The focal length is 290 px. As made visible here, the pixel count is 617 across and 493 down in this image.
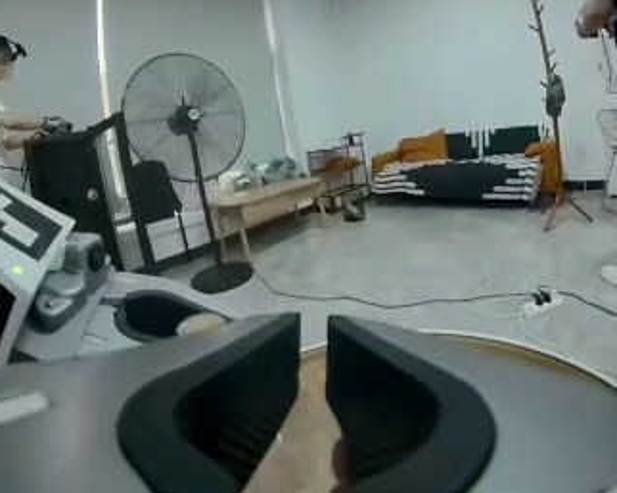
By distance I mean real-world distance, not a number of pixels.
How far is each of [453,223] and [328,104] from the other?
1992 millimetres

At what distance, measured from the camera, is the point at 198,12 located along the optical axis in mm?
1983

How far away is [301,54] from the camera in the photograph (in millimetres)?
2689

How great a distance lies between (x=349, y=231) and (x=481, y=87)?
1909mm

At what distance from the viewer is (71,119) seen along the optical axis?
1622mm

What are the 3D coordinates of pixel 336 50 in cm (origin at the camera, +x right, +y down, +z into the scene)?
(33.8, -236.0, 298.8)

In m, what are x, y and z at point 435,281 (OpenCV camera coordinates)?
(0.629, 0.188, 1.400)

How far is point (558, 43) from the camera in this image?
1601 millimetres

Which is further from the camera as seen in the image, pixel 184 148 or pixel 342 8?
pixel 342 8

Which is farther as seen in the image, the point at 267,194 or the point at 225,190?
the point at 225,190

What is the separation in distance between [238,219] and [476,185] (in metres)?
1.884

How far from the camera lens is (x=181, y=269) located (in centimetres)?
209.7

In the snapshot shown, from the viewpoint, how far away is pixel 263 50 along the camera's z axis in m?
2.542

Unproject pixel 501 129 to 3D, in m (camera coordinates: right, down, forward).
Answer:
(1.839, -1.027, 2.269)

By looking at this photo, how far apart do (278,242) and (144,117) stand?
4.537ft

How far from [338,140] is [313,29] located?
4.478 ft

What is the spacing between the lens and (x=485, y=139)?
2.384 metres

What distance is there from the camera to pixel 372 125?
315.6 cm

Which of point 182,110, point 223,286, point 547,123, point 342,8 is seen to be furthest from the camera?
point 342,8

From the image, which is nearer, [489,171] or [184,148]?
[184,148]

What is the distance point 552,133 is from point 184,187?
3242 mm

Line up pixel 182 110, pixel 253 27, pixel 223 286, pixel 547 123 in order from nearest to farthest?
1. pixel 182 110
2. pixel 223 286
3. pixel 547 123
4. pixel 253 27

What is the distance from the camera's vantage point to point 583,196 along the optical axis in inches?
73.85
